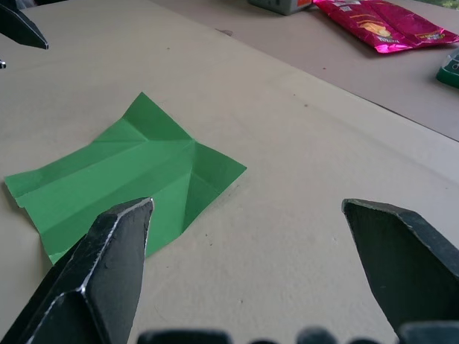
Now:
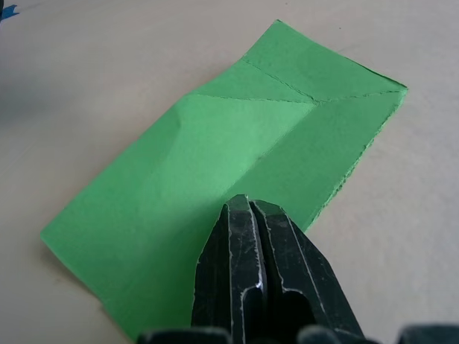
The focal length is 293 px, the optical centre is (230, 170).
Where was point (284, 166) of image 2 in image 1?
[122, 155]
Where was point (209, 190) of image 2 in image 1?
[86, 167]
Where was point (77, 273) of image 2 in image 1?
[22, 201]
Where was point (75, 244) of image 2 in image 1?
[19, 191]
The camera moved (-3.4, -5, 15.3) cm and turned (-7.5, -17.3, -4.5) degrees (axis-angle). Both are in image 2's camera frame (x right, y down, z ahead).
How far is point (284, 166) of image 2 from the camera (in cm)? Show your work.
Same point in image 1: (122, 155)
Lens distortion: small
Without the rotation = (122, 155) rotated by (7.5, 17.3, 4.5) degrees = (217, 113)
Shift in x = 217 - 284 = -67 px
Pixels from centre = 217 - 230 = -13 px
Depth = (focal length · move right - pixels from centre · move ahead) / shift = (293 · (-3.4) - (-13) · 15.3) / (-67) = (-996.2 - (-198.9)) / (-67) = -797.3 / (-67) = 11.9 cm
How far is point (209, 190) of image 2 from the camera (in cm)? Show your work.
Same point in image 1: (86, 167)
Lens distortion: small
Without the rotation = (86, 167) rotated by (7.5, 17.3, 4.5) degrees = (185, 123)
Shift in y = 123 - 190 = -67 px
Pixels from centre = 123 - 170 = -47 px
Depth = (focal length · move down - pixels from centre · move ahead) / shift = (293 · (-5) - (-47) · 15.3) / (-67) = (-1465 - (-719.1)) / (-67) = -745.9 / (-67) = 11.1 cm
